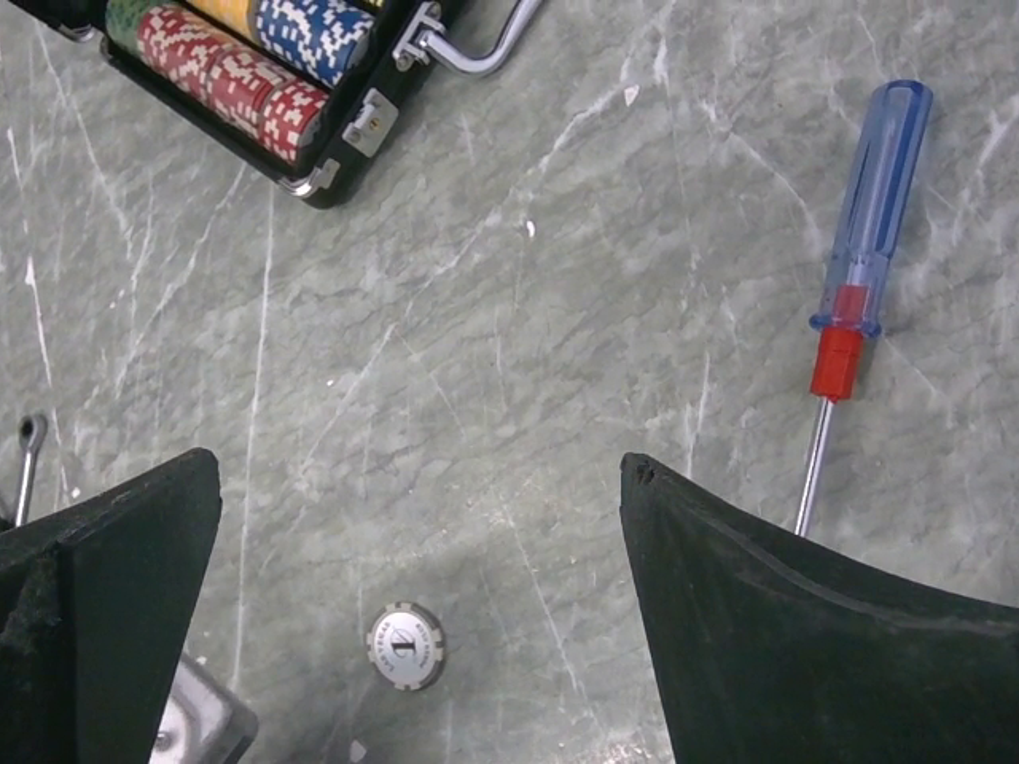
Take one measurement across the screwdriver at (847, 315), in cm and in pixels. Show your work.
Physical span ≈ 14.6 cm
Opposite edges: (807, 466), (912, 80)
Span in the image = sqrt((912 - 807)^2 + (466 - 80)^2) = 400 px
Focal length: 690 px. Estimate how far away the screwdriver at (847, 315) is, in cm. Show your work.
Distance from the camera = focal length * physical span / span in the image = 690 * 14.6 / 400 = 25.2 cm
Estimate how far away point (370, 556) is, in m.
0.342
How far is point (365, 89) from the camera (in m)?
0.333
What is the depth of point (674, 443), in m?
0.287
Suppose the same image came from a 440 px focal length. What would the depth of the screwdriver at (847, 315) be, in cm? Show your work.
Distance from the camera = focal length * physical span / span in the image = 440 * 14.6 / 400 = 16.1 cm
